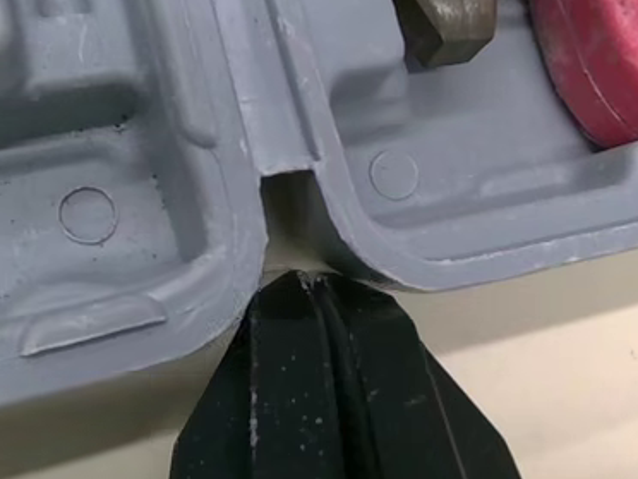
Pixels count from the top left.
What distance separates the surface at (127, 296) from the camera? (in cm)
7.4 cm
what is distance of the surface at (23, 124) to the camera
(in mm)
85 mm
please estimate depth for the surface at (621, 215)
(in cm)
10.2 cm
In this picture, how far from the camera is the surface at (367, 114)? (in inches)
4.0 in
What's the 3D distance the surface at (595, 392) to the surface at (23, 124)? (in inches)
3.8 in
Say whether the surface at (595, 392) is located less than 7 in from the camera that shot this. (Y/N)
Y
